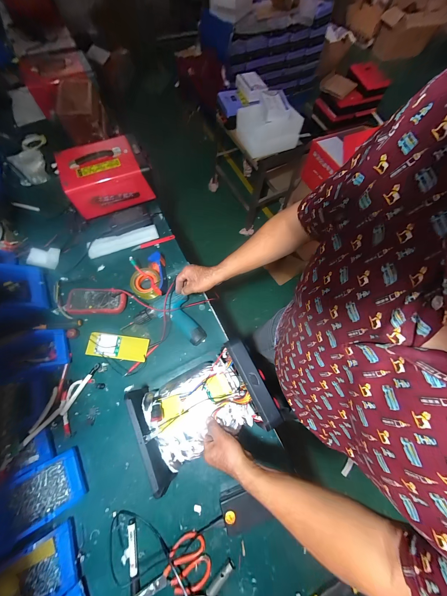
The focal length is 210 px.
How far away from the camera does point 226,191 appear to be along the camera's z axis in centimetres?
215.8

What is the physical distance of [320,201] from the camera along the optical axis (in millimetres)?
324

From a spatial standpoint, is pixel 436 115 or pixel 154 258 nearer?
pixel 436 115

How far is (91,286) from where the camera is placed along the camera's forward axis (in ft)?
2.568

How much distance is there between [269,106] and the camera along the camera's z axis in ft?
3.730

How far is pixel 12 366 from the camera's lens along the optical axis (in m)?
0.638

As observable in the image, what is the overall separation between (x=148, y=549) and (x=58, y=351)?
0.563m

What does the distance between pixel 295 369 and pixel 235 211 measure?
7.455ft

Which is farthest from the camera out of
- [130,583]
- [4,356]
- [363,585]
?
[4,356]

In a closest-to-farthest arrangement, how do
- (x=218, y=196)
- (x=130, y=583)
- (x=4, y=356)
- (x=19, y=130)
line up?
(x=130, y=583) → (x=4, y=356) → (x=19, y=130) → (x=218, y=196)

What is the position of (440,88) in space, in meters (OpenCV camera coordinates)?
(0.165, -0.159, 0.162)

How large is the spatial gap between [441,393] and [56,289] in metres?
0.956

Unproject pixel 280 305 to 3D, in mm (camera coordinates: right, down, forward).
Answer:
(424, 53, 1595)

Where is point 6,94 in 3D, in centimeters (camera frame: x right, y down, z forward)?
(-114.9, -108.2, 113.6)

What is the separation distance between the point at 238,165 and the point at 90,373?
2157 mm

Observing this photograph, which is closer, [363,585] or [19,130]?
[363,585]

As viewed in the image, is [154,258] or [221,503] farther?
[154,258]

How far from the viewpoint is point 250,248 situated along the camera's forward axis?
477 millimetres

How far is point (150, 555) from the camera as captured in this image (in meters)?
0.507

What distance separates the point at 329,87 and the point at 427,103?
2.294 m

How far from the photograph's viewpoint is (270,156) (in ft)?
4.179

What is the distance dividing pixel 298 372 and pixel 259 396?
0.635 ft

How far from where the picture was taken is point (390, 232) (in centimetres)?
19.0
